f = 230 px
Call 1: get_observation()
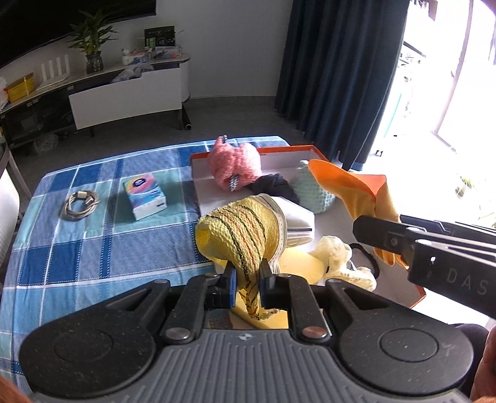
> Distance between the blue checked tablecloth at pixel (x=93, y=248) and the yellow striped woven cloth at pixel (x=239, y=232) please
24.9 centimetres
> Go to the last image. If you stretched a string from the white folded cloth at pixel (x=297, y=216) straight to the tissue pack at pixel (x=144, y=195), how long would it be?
21.6 centimetres
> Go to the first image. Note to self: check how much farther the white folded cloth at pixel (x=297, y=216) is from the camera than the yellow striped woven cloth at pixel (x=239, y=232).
12.4 centimetres
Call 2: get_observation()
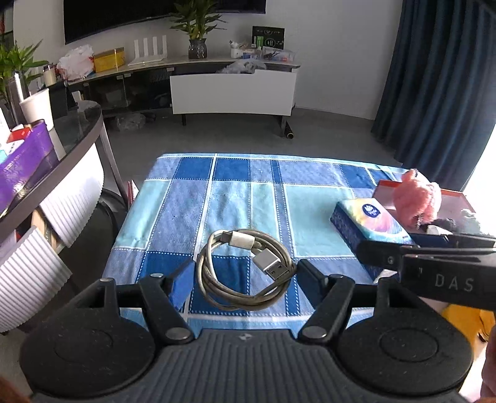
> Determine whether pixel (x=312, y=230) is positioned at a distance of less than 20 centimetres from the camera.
no
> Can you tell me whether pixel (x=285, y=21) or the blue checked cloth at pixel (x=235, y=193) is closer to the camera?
the blue checked cloth at pixel (x=235, y=193)
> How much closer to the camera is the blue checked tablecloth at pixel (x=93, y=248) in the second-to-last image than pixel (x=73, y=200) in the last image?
13.3 centimetres
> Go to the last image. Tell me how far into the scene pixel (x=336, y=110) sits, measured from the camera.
147.1 centimetres
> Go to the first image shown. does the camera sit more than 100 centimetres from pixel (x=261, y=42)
yes
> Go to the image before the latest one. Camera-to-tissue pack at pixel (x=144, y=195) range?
31.3 centimetres
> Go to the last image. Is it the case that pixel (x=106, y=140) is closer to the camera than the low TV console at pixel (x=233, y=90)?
yes
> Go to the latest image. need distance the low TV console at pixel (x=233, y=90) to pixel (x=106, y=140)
64.9 centimetres
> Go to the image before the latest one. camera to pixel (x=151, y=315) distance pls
6.9 centimetres
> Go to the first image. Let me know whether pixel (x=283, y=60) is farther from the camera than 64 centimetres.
yes
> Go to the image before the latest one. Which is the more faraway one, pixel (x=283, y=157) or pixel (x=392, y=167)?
pixel (x=392, y=167)
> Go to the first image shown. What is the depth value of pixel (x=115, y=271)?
25.2 centimetres
